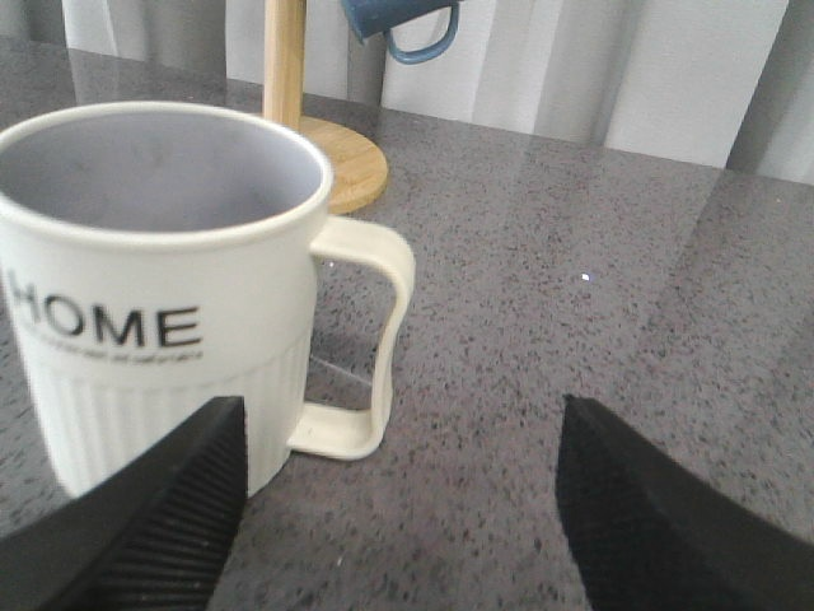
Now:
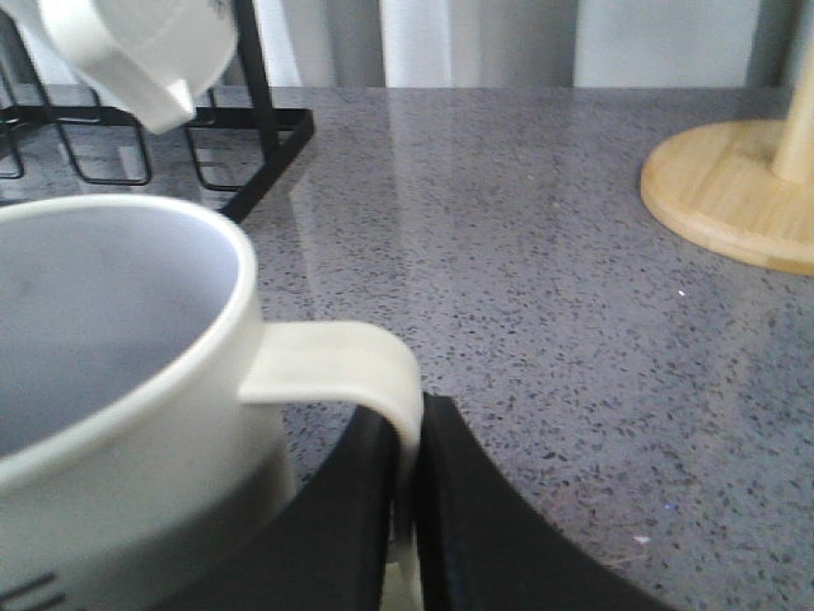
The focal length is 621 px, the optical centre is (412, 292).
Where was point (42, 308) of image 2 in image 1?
out of view
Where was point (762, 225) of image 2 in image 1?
hidden
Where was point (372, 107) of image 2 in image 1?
[40, 63]
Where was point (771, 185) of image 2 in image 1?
hidden
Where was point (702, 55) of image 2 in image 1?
[316, 70]
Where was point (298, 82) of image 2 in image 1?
out of view
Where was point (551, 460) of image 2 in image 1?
out of view
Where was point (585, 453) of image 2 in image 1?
out of view
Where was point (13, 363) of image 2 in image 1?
out of view
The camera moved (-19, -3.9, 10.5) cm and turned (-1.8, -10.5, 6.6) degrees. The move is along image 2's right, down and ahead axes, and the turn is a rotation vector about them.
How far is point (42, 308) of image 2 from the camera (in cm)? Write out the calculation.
Same point in image 1: out of view, so can't triangulate
Depth ≈ 13.5 cm
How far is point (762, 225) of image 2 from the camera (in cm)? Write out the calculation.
Same point in image 1: hidden, so can't triangulate
Depth ≈ 24.9 cm
